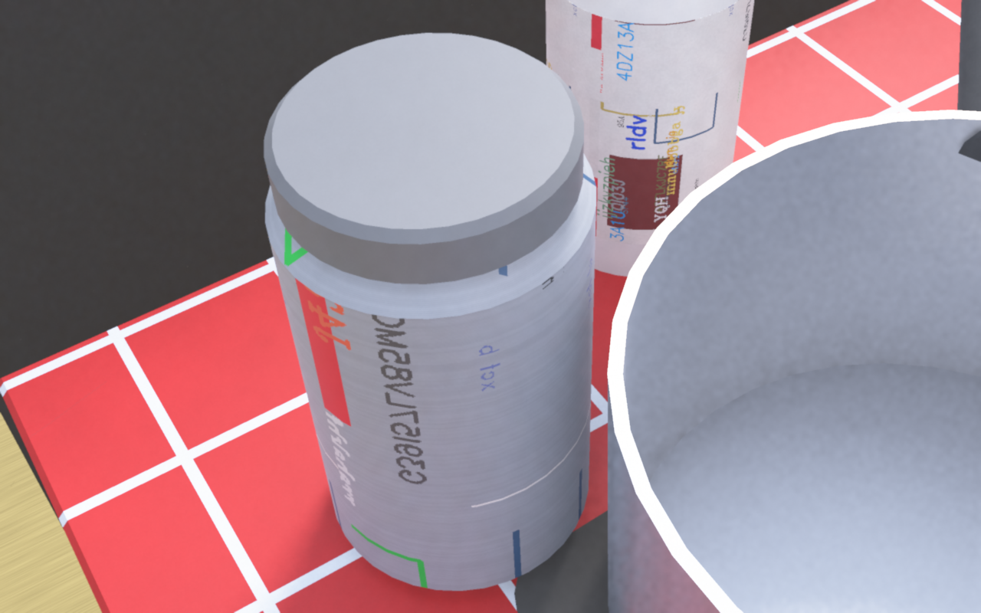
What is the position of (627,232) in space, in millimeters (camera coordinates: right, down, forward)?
(43, -23, 396)

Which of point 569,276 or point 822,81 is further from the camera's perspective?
point 822,81

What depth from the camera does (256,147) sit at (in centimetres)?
58.2

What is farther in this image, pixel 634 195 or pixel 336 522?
pixel 634 195

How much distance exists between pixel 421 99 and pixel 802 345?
0.509ft

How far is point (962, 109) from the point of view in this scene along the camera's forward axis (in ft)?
1.057

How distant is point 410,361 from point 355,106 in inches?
2.14

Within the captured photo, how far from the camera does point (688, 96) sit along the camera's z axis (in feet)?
1.174

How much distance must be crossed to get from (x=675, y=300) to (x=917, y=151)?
7.3 cm

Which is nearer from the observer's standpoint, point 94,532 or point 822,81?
point 94,532

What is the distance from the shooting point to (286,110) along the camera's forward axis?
264 mm

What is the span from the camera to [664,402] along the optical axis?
13.21 inches

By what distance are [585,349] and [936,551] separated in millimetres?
117

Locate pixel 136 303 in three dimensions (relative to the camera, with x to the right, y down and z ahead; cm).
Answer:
(-16.8, -0.2, 60.2)

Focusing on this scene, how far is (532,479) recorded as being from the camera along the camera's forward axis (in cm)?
30.2

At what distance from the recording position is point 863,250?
1.122ft

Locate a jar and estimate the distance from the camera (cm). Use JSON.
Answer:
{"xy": [441, 299], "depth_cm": 25.0}

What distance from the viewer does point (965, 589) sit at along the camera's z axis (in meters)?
0.325
